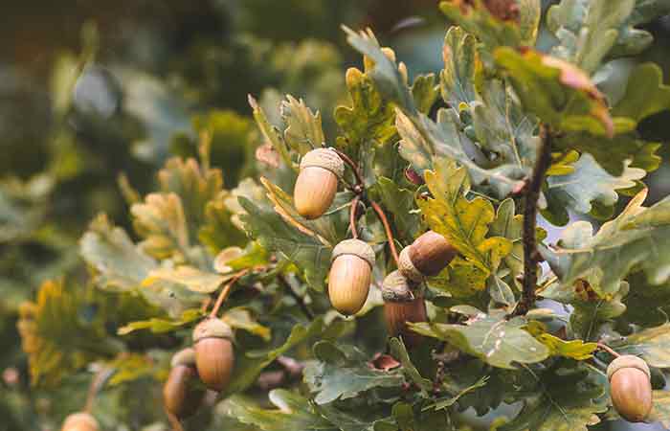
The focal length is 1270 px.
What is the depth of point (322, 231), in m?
0.494
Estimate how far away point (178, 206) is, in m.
0.627
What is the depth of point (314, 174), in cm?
46.0
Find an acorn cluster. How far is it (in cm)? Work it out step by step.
Position in the image: (200, 368)
Edges: (172, 414), (226, 324)
Size in the image = √((226 − 172)² + (414 − 324)²) = 105 px
True size ≈ 4.4 cm
Distance = focal length × true size / size in the image = 1270 × 4.4 / 105 = 53.2 cm
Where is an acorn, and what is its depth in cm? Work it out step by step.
Position in the image: (350, 275)
Edges: (345, 313), (356, 239)
Size in the image = √((356 − 345)² + (313 − 239)²) = 75 px
True size ≈ 2.7 cm
Distance = focal length × true size / size in the image = 1270 × 2.7 / 75 = 45.7 cm
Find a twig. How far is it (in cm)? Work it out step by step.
Position in the image: (531, 220)
Edges: (520, 314), (545, 124)
Size in the image = √((545 − 520)² + (314 − 124)²) = 192 px
True size ≈ 6.5 cm
Distance = focal length × true size / size in the image = 1270 × 6.5 / 192 = 43.0 cm
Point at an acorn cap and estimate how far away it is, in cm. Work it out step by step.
Position in the image: (354, 250)
Edges: (335, 247), (373, 254)
Size in the image = √((373 − 335)² + (254 − 247)²) = 39 px
True size ≈ 1.4 cm
Distance = focal length × true size / size in the image = 1270 × 1.4 / 39 = 45.6 cm
